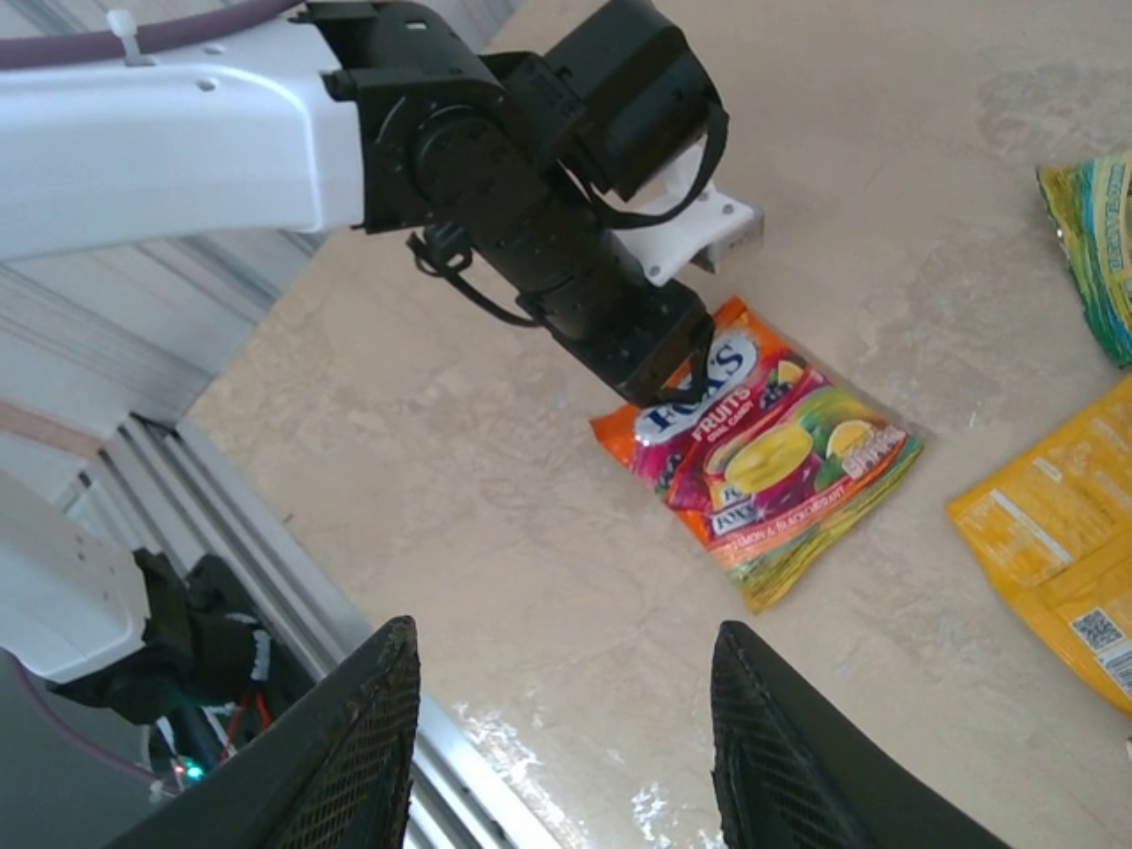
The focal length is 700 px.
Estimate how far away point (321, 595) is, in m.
0.528
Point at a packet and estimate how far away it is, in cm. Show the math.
Position in the image: (780, 460)
Edge pixels: (679, 515), (828, 380)
Size in pixels = sqrt((828 - 679)**2 + (515 - 380)**2) = 201 px
True size ~ 12.1 cm
Depth = focal length * true size / size in pixels = 700 * 12.1 / 201 = 42.1 cm
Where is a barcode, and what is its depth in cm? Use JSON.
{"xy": [1093, 627], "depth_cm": 32.8}
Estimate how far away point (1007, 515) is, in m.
0.360
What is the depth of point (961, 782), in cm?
33.8
